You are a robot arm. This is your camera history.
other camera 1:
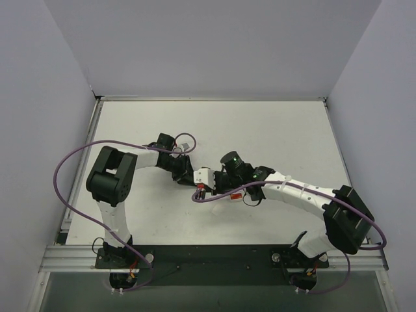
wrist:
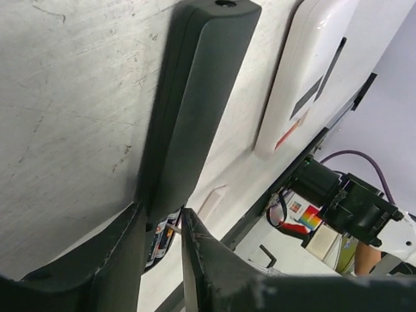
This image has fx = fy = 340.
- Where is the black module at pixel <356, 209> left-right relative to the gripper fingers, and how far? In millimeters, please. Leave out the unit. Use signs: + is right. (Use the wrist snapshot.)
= 264
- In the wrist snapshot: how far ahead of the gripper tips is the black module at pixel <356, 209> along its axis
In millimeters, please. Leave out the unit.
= 188
